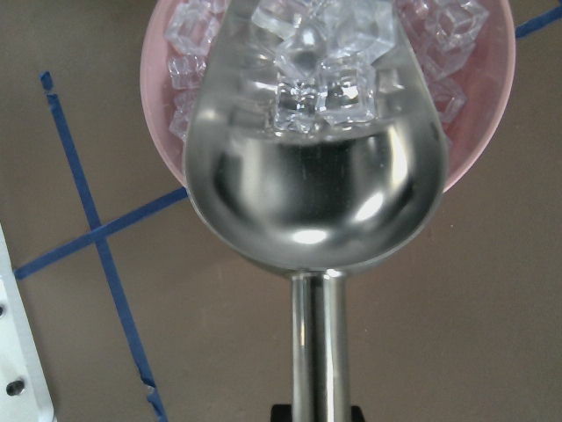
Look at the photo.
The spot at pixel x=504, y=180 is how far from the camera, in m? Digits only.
0.284
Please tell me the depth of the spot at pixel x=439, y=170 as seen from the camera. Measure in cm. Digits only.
14.5
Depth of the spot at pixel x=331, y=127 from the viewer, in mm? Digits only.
145
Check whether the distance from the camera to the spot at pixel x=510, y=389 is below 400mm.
yes
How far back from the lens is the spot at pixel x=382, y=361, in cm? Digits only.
27.9
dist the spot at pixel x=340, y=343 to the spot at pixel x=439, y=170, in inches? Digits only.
2.8
